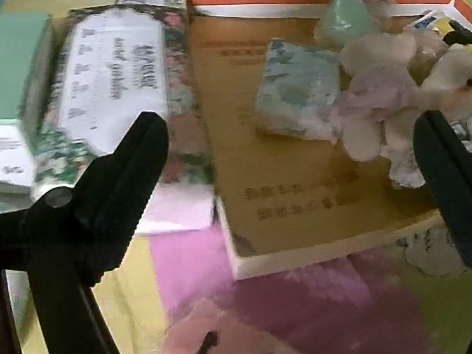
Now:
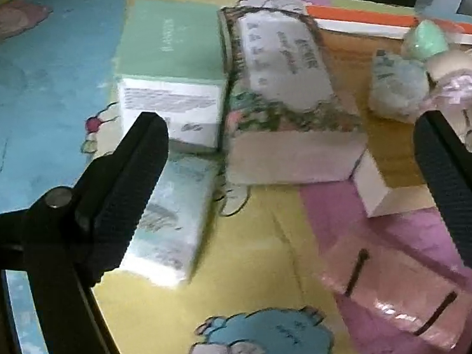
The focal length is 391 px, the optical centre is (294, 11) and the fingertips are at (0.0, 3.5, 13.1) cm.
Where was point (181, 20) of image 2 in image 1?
out of view
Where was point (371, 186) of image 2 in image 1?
[227, 246]
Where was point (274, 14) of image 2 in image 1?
[123, 12]
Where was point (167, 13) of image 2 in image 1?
out of view
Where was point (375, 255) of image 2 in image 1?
[226, 341]
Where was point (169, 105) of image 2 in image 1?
out of view
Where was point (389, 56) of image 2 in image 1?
[286, 49]
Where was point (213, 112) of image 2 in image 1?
[22, 155]
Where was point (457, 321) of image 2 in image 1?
out of view
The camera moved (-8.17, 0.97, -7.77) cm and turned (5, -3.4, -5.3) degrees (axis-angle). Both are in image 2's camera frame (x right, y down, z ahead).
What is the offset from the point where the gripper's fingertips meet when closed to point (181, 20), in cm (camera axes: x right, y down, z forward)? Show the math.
Same point in image 1: out of view, so can't triangulate
Depth: about 26.3 cm
Right of the camera: about -7.8 cm
Down from the camera: about 0.6 cm
Offset = (right, down, depth) - fingertips = (-7.8, 0.6, 26.3) - (0.0, 3.5, 13.1) = (-7.8, -2.9, 13.2) cm
Between the fingers? no
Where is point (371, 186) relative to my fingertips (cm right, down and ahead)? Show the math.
Same point in image 1: (227, 246)
Lens distortion: too large to triangulate
Depth: about 22.7 cm
Right of the camera: about 4.9 cm
Down from the camera: about 11.1 cm
Offset = (right, down, depth) - fingertips = (4.9, 11.1, 22.7) - (0.0, 3.5, 13.1) = (4.9, 7.6, 9.6) cm
Between the fingers? no
